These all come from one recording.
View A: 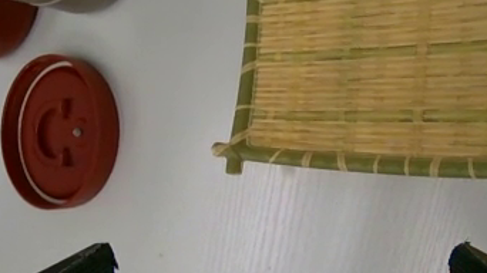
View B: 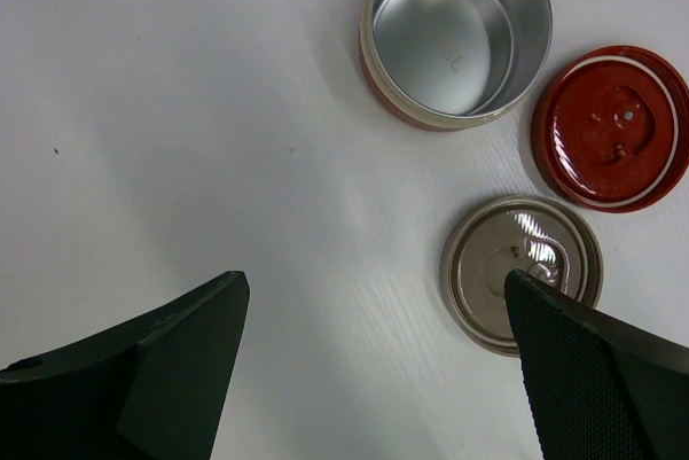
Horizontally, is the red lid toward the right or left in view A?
left
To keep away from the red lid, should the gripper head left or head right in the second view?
left
